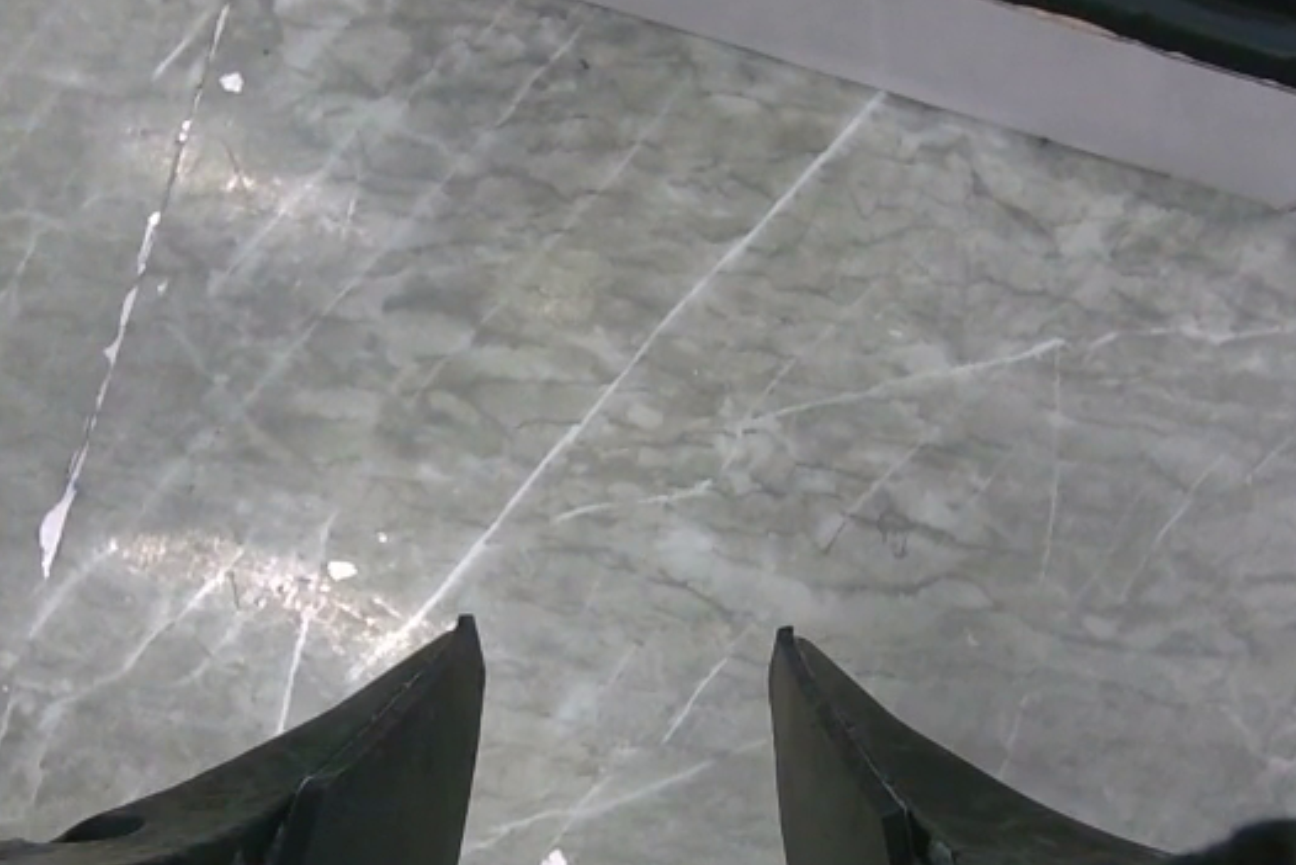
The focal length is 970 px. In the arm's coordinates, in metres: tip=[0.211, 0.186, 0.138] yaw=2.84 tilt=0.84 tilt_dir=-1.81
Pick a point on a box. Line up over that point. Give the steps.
Box: at (1036, 72)
Going straight down, the gripper lands at: (671, 583)
Error right in the picture ≈ 0.091 m
Error up in the picture ≈ 0.129 m
Picture right, in the arm's axes = (cos(yaw), sin(yaw)) = (cos(2.84), sin(2.84)) = (-0.955, 0.297)
Picture up, in the arm's axes = (-sin(yaw), cos(yaw)) = (-0.297, -0.955)
Move = error right × picture right + error up × picture up = 0.091 × (-0.955, 0.297) + 0.129 × (-0.297, -0.955) = (-0.125, -0.096) m
New position = tip + move = (0.211, 0.186) + (-0.125, -0.096) = (0.086, 0.090) m
Length of the move = √((-0.125)² + (-0.096)²) = 0.158 m
Already lined up (within 0.02 m)? 0.158 ≥ 0.02, so no
